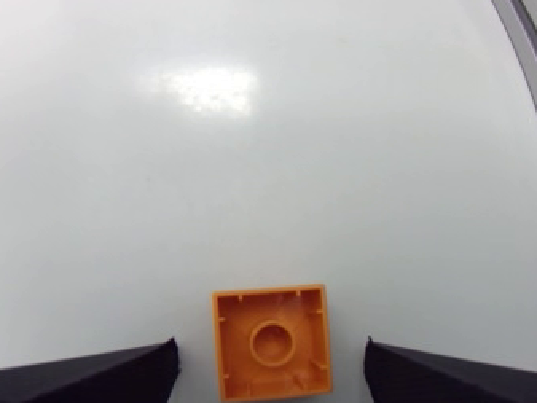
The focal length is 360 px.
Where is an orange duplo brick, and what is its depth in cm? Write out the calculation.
Pixel: (273, 352)
Edge pixels: (268, 288), (276, 399)
Size in pixels = √((276 − 268)² + (399 − 288)²) = 111 px
True size ≈ 3.2 cm
Depth = focal length × true size ÷ size in pixels = 360 × 3.2 ÷ 111 = 10.4 cm
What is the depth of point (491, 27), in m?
0.152
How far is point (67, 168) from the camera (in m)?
0.123
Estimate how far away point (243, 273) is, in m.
0.122
